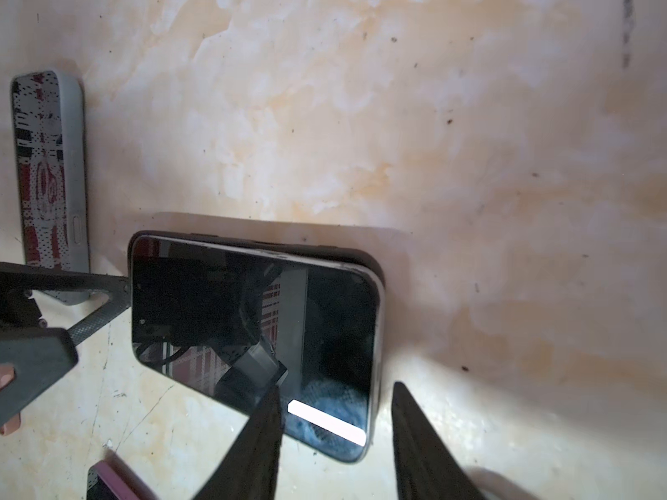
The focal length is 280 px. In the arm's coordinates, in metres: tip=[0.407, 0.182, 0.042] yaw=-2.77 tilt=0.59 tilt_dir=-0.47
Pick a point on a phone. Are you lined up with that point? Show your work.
Phone: pixel (251, 315)
Spot straight below the gripper: (347, 380)
Gap right in the picture: about -0.046 m
Gap up in the picture: about 0.020 m
Picture right, in the arm's axes = (cos(yaw), sin(yaw)) = (cos(-2.77), sin(-2.77)) = (-0.932, -0.363)
Picture up, in the arm's axes = (-sin(yaw), cos(yaw)) = (0.363, -0.932)
Move = gap right * picture right + gap up * picture up = -0.046 * (-0.932, -0.363) + 0.020 * (0.363, -0.932) = (0.050, -0.002) m
New position = tip + move = (0.407, 0.182) + (0.050, -0.002) = (0.457, 0.180) m
Length of the move = sqrt(0.050^2 + (-0.002)^2) = 0.050 m
Lined up (within 0.02 m)? 0.050 >= 0.02, so no
